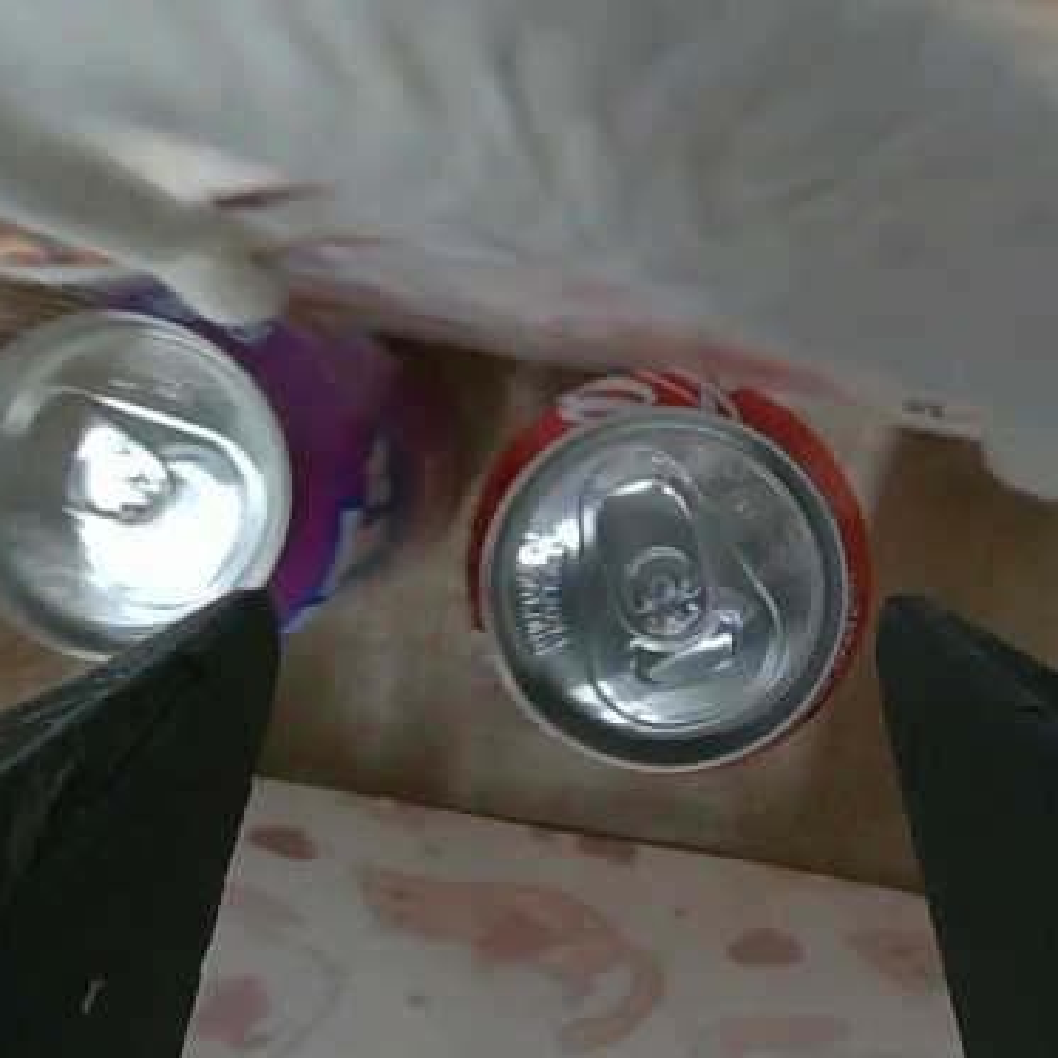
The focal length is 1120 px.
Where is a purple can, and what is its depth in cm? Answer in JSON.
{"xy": [157, 463], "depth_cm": 16.9}
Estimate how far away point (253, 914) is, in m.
0.213
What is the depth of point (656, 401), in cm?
16.5
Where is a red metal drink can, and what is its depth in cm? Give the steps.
Location: (667, 548)
Edges: (469, 571), (869, 571)
Size in pixels = 869 − 469 = 400 px
Physical size ≈ 6.0 cm
Depth = focal length × physical size / size in pixels = 1120 × 6.0 / 400 = 16.8 cm
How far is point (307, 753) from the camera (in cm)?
28.4
